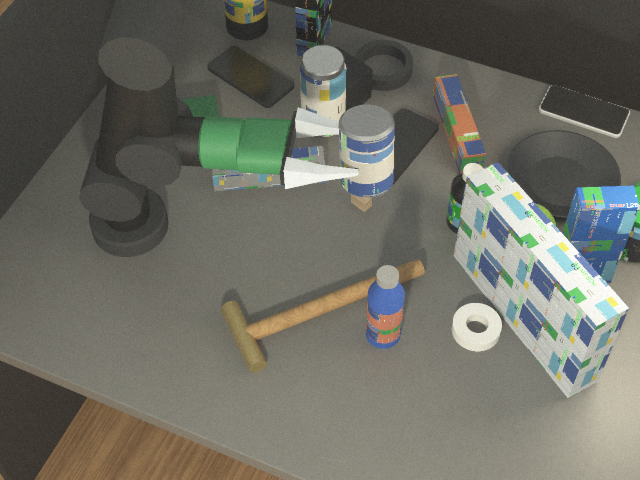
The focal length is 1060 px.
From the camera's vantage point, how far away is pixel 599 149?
5.583ft

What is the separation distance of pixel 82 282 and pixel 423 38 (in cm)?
105.0

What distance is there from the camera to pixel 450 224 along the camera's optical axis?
5.344 feet

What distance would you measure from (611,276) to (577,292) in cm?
24.7

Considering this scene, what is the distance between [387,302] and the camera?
4.662 feet

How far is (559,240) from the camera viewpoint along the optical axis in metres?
1.385

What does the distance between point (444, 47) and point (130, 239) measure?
0.991 metres

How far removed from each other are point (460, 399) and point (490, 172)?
1.038 ft

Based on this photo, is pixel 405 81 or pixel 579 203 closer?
pixel 579 203

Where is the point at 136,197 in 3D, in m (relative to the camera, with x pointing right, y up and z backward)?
(-0.260, 0.060, -1.497)

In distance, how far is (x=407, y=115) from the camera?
1.767 meters

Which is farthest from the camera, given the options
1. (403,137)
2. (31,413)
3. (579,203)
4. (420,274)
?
(31,413)

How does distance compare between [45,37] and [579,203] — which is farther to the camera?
[45,37]

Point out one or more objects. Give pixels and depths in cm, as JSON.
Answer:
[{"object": "hammer", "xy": [298, 314], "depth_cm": 151.9}]

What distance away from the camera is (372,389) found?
147.4 cm

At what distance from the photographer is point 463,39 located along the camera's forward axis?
7.391ft

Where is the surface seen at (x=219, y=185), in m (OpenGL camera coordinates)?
(-0.159, 0.086, -1.673)

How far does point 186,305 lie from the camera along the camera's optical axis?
155.8 cm
